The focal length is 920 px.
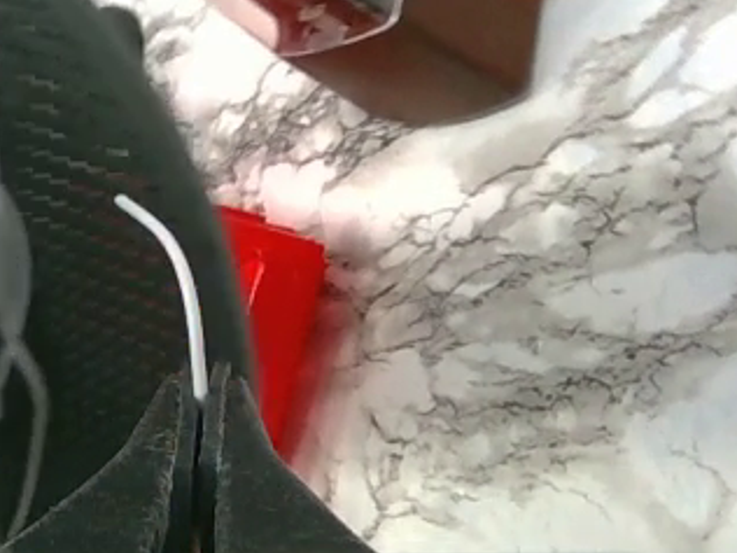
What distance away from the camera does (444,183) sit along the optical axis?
0.407 metres

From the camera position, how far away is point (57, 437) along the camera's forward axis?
17.4 centimetres

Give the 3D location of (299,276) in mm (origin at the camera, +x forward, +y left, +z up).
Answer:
(422, 32, 0)

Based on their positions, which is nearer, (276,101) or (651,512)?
(651,512)

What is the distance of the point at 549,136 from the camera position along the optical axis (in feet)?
1.210

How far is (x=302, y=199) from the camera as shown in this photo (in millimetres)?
482

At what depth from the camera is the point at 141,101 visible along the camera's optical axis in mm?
153

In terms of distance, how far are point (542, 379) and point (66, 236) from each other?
0.756 ft

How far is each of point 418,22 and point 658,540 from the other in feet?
0.646

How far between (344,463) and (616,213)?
17.2 centimetres

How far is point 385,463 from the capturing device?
16.09 inches

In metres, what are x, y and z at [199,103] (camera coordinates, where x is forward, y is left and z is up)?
(0.579, 0.109, 0.111)

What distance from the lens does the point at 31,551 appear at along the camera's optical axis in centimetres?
7.7

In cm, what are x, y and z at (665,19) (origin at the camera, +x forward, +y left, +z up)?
(33.8, -10.4, 9.1)

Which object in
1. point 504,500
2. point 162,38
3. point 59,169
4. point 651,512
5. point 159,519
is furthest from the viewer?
point 162,38

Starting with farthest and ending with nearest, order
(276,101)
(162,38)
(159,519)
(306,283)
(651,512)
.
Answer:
(162,38), (276,101), (306,283), (651,512), (159,519)

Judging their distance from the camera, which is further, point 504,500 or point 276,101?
point 276,101

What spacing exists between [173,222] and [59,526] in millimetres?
80

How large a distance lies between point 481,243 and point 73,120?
251 millimetres

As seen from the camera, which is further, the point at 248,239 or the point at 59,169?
the point at 248,239

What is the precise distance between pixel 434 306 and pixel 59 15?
26.6cm

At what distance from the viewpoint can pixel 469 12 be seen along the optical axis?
354 millimetres

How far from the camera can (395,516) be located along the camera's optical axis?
40.1 centimetres
